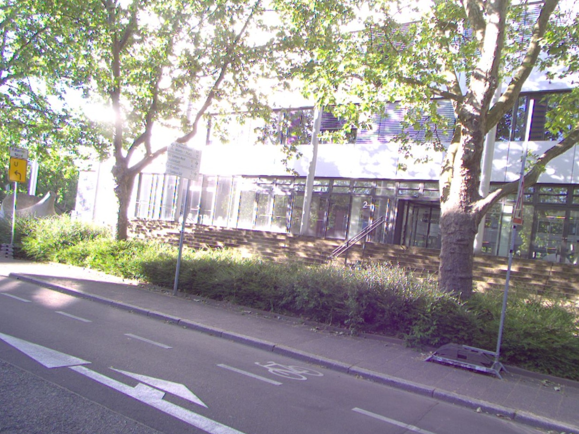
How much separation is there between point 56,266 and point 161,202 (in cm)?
1797

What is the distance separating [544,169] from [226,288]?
7.10 m

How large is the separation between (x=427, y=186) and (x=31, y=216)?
19.7 m

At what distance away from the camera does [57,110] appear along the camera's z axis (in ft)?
73.9

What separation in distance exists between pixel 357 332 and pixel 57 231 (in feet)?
36.2

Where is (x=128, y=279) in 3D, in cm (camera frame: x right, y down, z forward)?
(-440, 167, 1288)

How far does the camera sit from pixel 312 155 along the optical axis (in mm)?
20666

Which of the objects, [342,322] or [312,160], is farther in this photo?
[312,160]

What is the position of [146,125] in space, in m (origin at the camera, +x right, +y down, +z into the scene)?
(-4.81, -2.96, 16.27)

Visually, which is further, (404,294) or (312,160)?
(312,160)

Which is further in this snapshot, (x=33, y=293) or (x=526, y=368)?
(x=33, y=293)

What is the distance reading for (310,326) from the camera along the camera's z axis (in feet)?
30.3

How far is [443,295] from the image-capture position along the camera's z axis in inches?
324

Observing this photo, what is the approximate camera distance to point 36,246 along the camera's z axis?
15036 millimetres

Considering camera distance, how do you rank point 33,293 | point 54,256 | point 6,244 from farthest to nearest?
point 6,244 → point 54,256 → point 33,293

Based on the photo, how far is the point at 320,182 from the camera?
30.6 metres

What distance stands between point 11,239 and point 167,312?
989cm

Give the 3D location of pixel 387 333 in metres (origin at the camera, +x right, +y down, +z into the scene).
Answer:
(1.84, 2.11, 8.48)

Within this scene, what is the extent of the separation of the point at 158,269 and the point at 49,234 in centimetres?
500

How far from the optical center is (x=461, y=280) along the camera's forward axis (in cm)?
837

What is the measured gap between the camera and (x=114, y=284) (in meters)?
12.4

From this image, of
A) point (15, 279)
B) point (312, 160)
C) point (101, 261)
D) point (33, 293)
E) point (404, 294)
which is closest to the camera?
point (404, 294)

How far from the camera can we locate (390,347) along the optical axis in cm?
803
